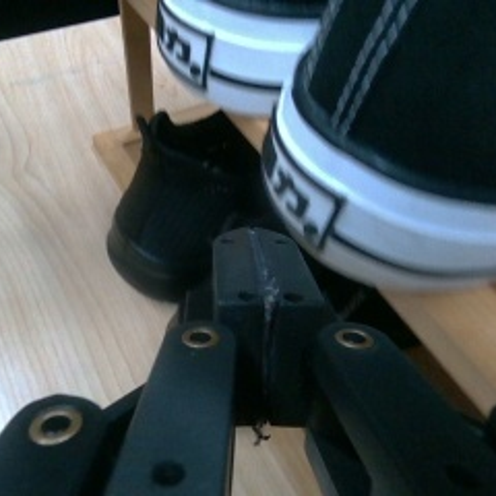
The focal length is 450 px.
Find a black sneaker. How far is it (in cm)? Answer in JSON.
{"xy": [187, 199], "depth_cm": 25.3}
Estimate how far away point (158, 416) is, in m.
0.059
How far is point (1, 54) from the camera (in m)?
0.468
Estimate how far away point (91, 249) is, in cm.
33.6
